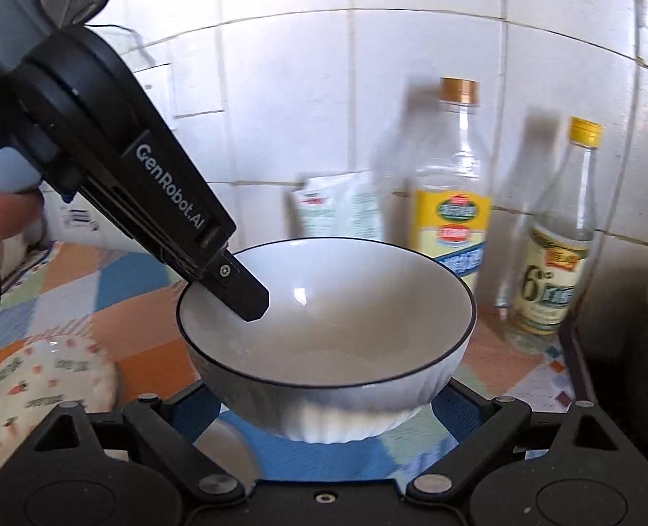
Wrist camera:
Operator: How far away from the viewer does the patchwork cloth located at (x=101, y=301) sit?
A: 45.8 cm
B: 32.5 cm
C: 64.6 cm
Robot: A
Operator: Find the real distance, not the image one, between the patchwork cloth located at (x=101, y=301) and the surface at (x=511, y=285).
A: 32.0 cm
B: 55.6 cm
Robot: B
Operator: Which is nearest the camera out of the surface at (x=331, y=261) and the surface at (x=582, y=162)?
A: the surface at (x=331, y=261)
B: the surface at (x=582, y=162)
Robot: A
